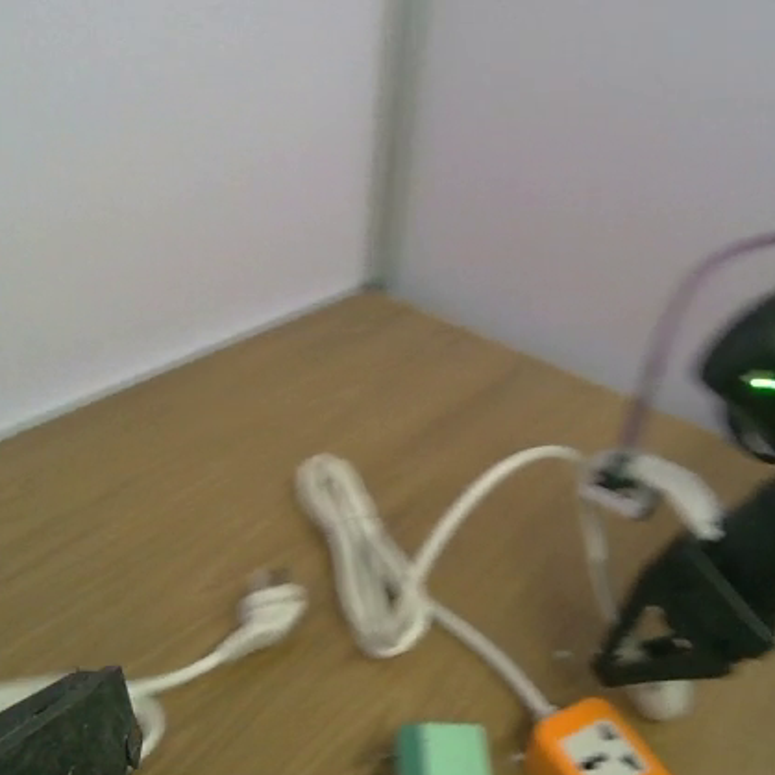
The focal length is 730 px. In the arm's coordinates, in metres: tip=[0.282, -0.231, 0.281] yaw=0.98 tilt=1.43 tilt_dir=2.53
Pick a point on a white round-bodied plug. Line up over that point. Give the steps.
White round-bodied plug: pixel (664, 701)
Spot straight below the gripper: below the picture
Error right in the picture ~ 0.157 m
Error up in the picture ~ 0.209 m
Picture right, in the arm's axes = (cos(yaw), sin(yaw)) = (cos(0.98), sin(0.98)) = (0.557, 0.830)
Picture up, in the arm's axes = (-sin(yaw), cos(yaw)) = (-0.830, 0.557)
Move = error right * picture right + error up * picture up = 0.157 * (0.557, 0.830) + 0.209 * (-0.830, 0.557) = (-0.086, 0.247) m
Target = tip + move = (0.282, -0.231) + (-0.086, 0.247) = (0.196, 0.016) m
Distance to move = sqrt((-0.086)**2 + 0.247**2) = 0.262 m
Lined up before moving (within 0.02 m)? 0.262 >= 0.02, so no
